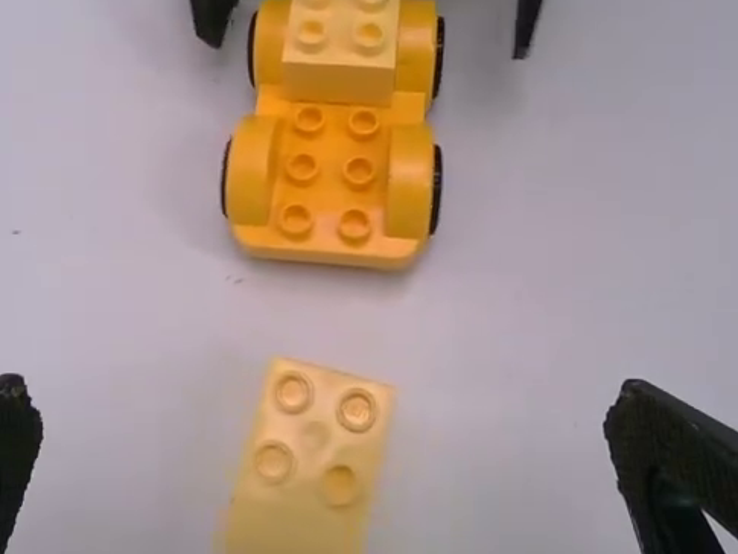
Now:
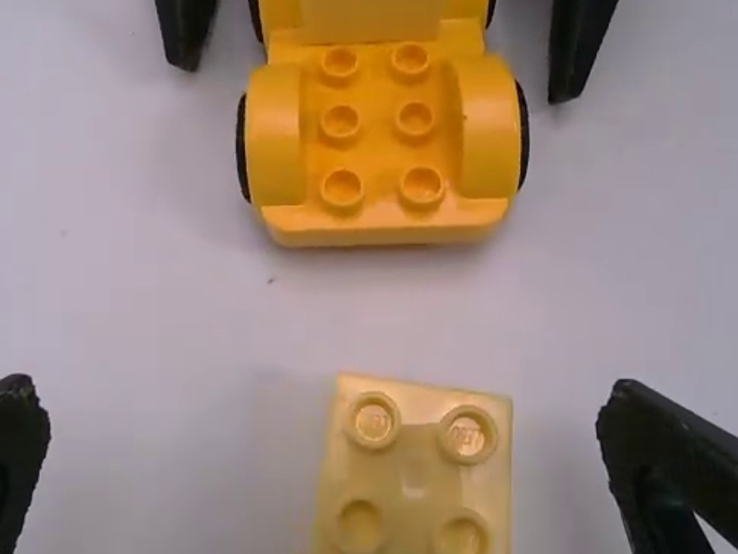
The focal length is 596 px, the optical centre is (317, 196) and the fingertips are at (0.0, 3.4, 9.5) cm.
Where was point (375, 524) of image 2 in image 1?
[283, 468]
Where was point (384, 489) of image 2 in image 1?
[292, 442]
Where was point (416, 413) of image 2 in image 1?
[322, 389]
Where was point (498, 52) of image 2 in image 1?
[432, 120]
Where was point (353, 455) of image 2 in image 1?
[273, 416]
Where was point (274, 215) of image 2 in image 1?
[243, 232]
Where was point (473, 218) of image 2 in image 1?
[392, 252]
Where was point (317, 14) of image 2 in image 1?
[294, 81]
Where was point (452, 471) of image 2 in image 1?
[343, 434]
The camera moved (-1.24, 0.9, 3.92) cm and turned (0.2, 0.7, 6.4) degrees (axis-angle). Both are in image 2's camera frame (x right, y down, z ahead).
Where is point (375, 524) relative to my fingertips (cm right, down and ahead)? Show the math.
In image 1: (283, 468)
Lens distortion: small
Corrected for the turn = (283, 468) rotated by (-0.2, -0.7, -6.4) degrees = (306, 473)
Shift in x = 306 - 375 = -69 px
Pixels from centre = 306 - 317 = -11 px
Depth = (focal length × move right - pixels from centre × move ahead) / shift = (596 × (-1.24) - (-11) × 3.92) / (-69) = (-739.04 - (-43.12)) / (-69) = -695.92 / (-69) = 10.1 cm
Right of the camera = (x - centre x) × depth / focal length = (375 - 317) × 10.1 / 596 = 1.0 cm
Down from the camera = (y - centre y) × depth / focal length = (524 - 196) × 10.1 / 596 = 5.6 cm
Offset = (right, down, depth) - fingertips = (1.0, 5.6, 10.1) - (0.0, 3.4, 9.5) = (1.0, 2.2, 0.6) cm
Between the fingers? no
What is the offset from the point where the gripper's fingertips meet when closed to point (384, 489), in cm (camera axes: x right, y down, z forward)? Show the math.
In image 1: (292, 442)
Lens distortion: small
Corrected for the turn = (292, 442) rotated by (-0.2, -0.7, -6.4) degrees = (312, 446)
Shift in x = 312 - 384 = -72 px
Pixels from centre = 312 - 317 = -5 px
Depth = (focal length × move right - pixels from centre × move ahead) / shift = (596 × (-1.24) - (-5) × 3.92) / (-72) = (-739.04 - (-19.6)) / (-72) = -719.44 / (-72) = 10.0 cm
Right of the camera = (x - centre x) × depth / focal length = (384 - 317) × 10.0 / 596 = 1.1 cm
Down from the camera = (y - centre y) × depth / focal length = (489 - 196) × 10.0 / 596 = 4.9 cm
Offset = (right, down, depth) - fingertips = (1.1, 4.9, 10.0) - (0.0, 3.4, 9.5) = (1.1, 1.5, 0.5) cm
Between the fingers? maybe
